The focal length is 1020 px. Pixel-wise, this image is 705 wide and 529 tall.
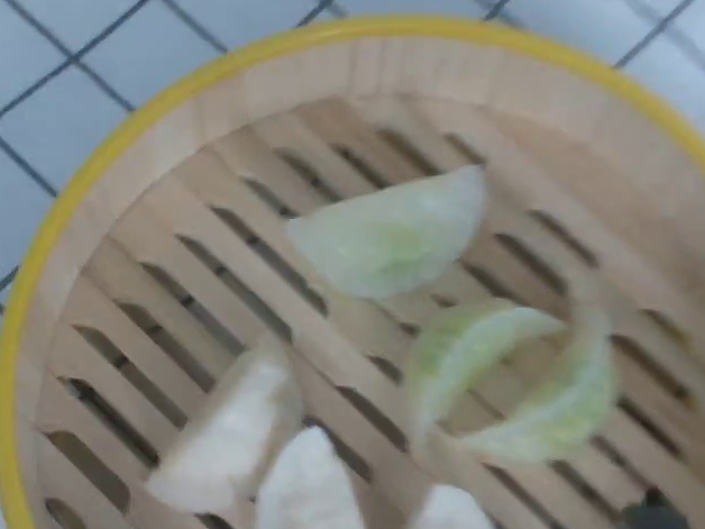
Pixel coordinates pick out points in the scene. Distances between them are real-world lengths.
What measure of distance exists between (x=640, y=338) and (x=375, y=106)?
0.109m

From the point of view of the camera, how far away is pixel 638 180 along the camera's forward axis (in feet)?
1.027

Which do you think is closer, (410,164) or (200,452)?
(200,452)

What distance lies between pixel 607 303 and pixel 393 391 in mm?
71

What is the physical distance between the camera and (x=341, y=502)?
0.953ft

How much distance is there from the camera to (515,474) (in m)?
0.302

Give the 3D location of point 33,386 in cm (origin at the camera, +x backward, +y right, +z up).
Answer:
(-28.7, -9.1, -3.5)

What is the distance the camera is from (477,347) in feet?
1.004

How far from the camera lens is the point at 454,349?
30.4 centimetres

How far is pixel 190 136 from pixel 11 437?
10.3 cm

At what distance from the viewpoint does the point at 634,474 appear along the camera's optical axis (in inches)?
11.94

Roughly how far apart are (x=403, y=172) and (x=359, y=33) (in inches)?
1.77

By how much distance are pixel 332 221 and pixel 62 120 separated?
12.3 centimetres

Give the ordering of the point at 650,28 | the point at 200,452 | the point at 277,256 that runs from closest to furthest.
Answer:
the point at 200,452
the point at 277,256
the point at 650,28

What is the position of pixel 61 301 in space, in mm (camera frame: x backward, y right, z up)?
(-298, -86, -11)

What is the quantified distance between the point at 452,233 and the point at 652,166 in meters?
0.063

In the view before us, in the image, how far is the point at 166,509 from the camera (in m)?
0.289

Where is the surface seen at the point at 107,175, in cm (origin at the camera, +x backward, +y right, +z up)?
(-29.3, -7.0, 2.5)

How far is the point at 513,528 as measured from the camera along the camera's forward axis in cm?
29.5

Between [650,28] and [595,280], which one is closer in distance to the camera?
[595,280]

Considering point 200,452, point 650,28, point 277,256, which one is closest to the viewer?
point 200,452

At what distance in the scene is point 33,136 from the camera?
1.196 ft
